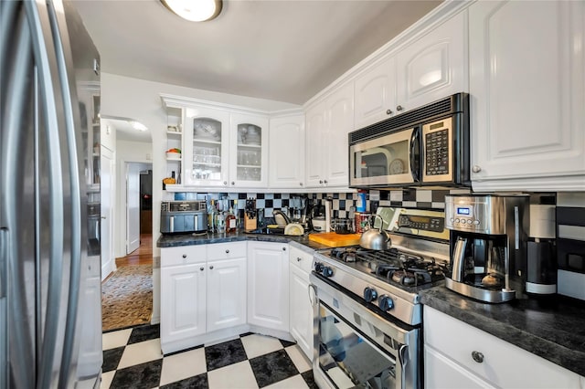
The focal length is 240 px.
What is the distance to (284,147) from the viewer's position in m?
2.58

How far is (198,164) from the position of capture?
7.79 feet

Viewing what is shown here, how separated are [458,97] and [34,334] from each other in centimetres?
158

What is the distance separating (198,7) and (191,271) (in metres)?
1.82

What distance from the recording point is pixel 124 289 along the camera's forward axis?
317 centimetres

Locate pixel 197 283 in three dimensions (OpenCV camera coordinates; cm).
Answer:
(-77, 73, 199)

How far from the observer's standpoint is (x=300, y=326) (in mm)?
1904

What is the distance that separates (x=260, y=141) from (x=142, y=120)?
1149 millimetres

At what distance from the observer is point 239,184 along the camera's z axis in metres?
2.48

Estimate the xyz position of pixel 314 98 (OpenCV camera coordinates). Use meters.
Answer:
(0.21, -0.91, 2.30)

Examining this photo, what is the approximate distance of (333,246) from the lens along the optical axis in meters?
1.77

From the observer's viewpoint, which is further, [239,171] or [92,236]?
[239,171]

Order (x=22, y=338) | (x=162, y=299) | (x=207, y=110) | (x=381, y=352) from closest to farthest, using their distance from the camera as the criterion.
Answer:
(x=22, y=338), (x=381, y=352), (x=162, y=299), (x=207, y=110)

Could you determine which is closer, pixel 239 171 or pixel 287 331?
pixel 287 331

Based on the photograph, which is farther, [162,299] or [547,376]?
[162,299]

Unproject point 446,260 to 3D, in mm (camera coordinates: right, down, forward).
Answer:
(869, 374, 1377)

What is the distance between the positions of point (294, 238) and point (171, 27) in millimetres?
1760

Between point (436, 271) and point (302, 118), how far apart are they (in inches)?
73.5

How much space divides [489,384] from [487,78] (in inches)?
45.8

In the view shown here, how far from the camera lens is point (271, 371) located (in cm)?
175

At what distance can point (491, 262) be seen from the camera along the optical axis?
1.01 m

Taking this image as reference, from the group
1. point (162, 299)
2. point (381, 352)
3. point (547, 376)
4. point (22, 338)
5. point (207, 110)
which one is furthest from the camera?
point (207, 110)

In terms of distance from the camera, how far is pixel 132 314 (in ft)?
8.29
